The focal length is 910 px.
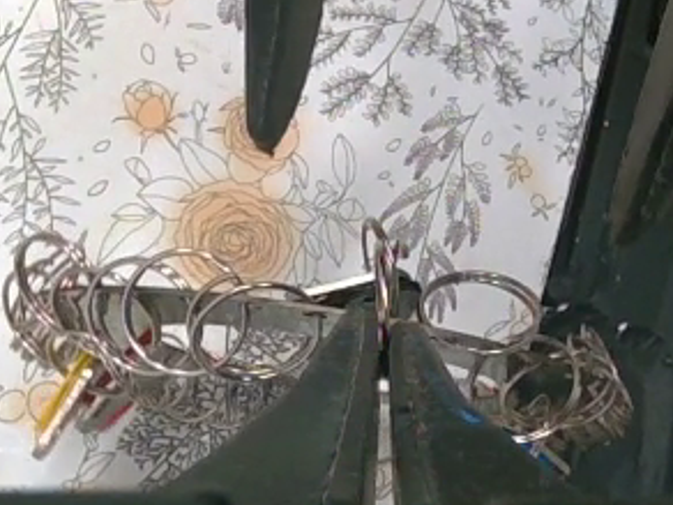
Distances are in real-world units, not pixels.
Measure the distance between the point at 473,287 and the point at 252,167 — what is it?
0.287ft

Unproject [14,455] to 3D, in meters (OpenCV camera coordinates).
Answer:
(-0.093, 0.059, 0.268)

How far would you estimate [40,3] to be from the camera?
321 millimetres

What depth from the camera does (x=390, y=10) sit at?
350 millimetres

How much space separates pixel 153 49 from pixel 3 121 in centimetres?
5.7

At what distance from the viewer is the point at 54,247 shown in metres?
0.290

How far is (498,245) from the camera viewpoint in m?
0.323

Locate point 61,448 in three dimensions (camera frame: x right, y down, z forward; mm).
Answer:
(-80, 57, 272)

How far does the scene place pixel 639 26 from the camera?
37.5cm

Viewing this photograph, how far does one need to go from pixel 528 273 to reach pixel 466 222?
2.9 centimetres

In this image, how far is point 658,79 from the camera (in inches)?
5.41

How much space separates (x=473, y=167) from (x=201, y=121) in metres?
0.100

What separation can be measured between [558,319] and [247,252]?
11.2 centimetres

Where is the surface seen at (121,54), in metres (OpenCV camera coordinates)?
(-0.075, -0.070, 0.320)

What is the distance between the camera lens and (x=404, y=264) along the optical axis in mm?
313

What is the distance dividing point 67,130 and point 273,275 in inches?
3.30

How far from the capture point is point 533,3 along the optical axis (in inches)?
14.38

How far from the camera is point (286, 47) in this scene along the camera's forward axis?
138 mm
